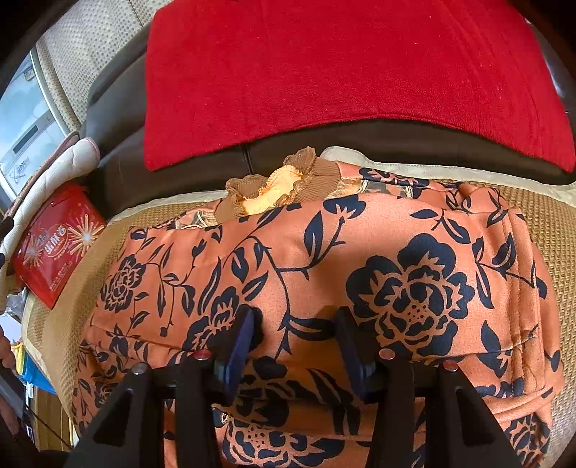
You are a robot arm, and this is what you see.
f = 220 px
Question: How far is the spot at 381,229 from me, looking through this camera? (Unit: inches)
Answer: 5 inches

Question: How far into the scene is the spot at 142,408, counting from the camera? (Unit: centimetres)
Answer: 4 centimetres

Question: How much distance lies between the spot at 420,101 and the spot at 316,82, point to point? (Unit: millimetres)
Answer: 152 millimetres

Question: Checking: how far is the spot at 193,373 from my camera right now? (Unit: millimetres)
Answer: 62 millimetres

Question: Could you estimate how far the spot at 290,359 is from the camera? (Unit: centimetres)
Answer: 10 centimetres

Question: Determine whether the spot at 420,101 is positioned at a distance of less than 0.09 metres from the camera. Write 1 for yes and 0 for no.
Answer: 0

